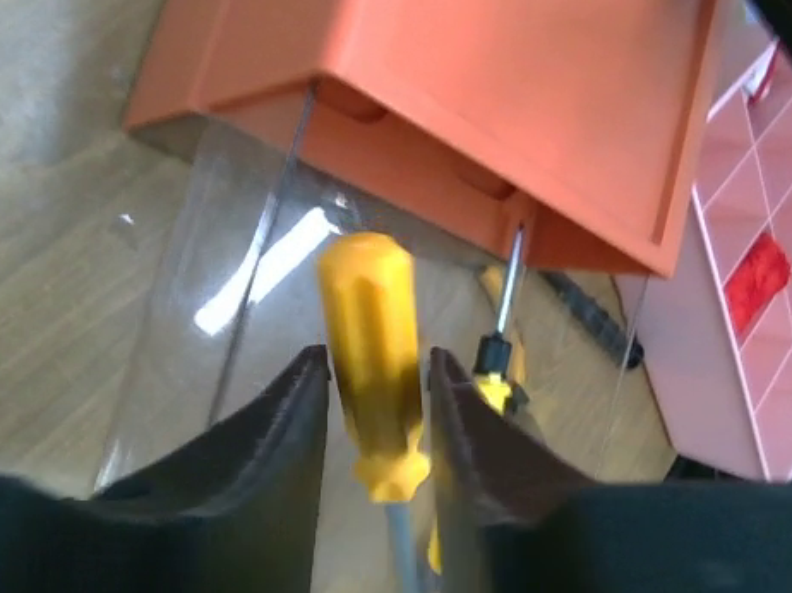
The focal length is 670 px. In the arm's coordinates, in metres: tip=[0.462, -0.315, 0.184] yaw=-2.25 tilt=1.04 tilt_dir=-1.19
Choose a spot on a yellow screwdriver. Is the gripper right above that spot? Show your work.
Yellow screwdriver: at (366, 275)
Going straight down, the gripper lands at: (378, 360)
Offset right in the image ≈ -0.017 m
Offset up in the image ≈ 0.020 m
Image right, in the arm's axes = (cos(yaw), sin(yaw)) = (cos(-2.25), sin(-2.25)) = (-0.628, -0.778)
Image up, in the arm's axes = (-sin(yaw), cos(yaw)) = (0.778, -0.628)
Move = offset right · image right + offset up · image up = -0.017 · (-0.628, -0.778) + 0.020 · (0.778, -0.628) = (0.026, 0.001) m
New position = tip + move = (0.462, -0.315) + (0.026, 0.001) = (0.488, -0.314) m
Distance to move = √(0.026² + 0.001²) = 0.026 m
Lined up (within 0.02 m)? 0.026 ≥ 0.02, so no
